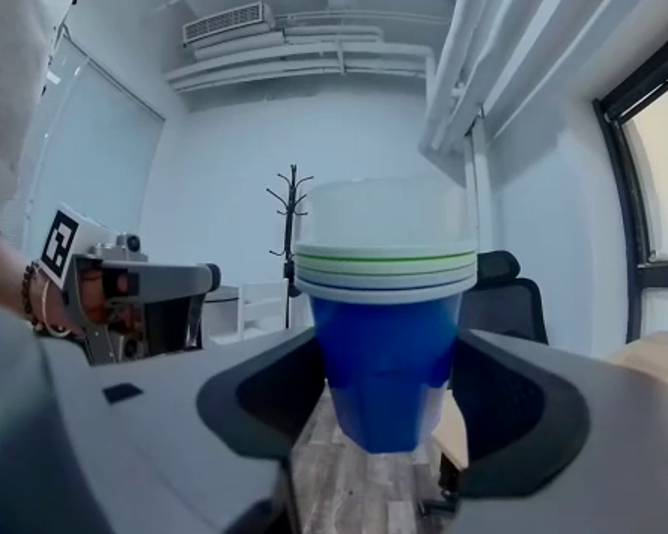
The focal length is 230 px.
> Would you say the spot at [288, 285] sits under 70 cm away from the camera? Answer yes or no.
no
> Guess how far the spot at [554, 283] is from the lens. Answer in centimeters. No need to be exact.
Maybe 78 cm.
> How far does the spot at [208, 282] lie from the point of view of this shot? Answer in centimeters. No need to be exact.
It's 19 cm away.
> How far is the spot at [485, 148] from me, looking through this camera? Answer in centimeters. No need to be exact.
Depth: 113 cm.
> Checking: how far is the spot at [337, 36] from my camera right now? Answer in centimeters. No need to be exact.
Around 132 cm.
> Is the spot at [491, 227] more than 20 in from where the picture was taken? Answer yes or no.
yes
